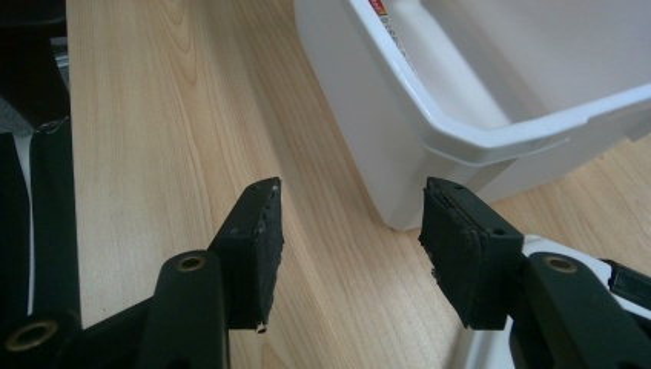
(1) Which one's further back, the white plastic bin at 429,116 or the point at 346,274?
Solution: The point at 346,274.
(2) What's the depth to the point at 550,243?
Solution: 20cm.
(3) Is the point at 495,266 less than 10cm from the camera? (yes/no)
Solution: Yes.
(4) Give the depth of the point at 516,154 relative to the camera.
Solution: 12cm.
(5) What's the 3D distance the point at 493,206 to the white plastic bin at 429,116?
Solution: 16cm.
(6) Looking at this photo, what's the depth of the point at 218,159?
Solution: 25cm.
